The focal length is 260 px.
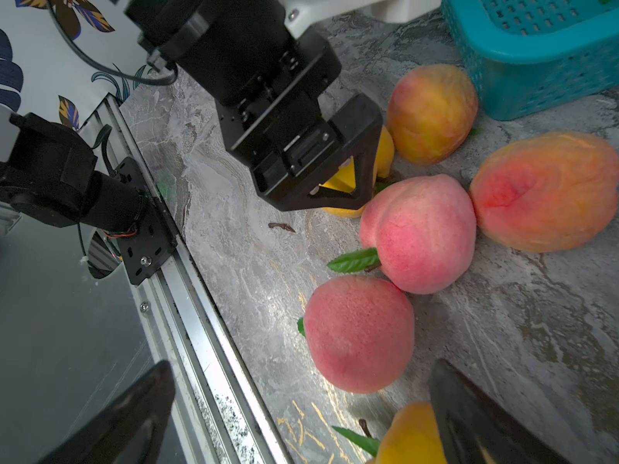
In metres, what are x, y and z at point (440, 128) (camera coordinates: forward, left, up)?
(0.191, -0.095, 0.071)

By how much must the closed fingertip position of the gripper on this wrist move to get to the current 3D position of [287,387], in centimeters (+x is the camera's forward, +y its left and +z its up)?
(13.3, 1.8, -7.8)

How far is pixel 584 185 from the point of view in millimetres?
141

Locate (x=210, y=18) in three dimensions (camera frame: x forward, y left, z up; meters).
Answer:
(0.098, 0.039, 0.077)

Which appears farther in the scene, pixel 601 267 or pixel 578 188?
pixel 601 267

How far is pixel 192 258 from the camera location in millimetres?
315

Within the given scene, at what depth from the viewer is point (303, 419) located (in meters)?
0.217

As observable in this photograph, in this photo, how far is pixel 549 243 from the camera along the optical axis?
156 mm

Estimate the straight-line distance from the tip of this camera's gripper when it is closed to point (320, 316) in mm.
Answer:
73

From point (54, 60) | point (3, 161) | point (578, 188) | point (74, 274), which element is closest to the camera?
point (578, 188)

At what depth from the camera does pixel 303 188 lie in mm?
131

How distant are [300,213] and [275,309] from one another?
94mm

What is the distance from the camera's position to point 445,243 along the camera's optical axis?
0.496 feet

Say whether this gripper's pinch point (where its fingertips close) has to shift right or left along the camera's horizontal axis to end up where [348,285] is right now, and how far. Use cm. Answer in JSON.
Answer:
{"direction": "right", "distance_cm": 2.7}

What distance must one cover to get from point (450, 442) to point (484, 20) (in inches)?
7.33

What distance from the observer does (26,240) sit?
46.1cm

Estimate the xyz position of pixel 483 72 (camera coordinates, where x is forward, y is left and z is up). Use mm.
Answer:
(186, -124, 107)

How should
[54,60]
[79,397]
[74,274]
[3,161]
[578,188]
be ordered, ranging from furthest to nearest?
[54,60] → [74,274] → [79,397] → [3,161] → [578,188]

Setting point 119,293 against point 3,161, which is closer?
point 3,161

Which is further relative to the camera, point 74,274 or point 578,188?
point 74,274

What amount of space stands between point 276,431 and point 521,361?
0.192 meters

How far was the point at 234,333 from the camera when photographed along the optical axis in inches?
10.36

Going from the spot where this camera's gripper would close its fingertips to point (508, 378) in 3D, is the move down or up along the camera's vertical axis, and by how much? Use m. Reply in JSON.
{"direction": "down", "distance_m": 0.043}

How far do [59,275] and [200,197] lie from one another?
0.273 metres

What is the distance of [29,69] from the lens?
420 mm

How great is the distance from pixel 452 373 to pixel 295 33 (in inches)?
5.67
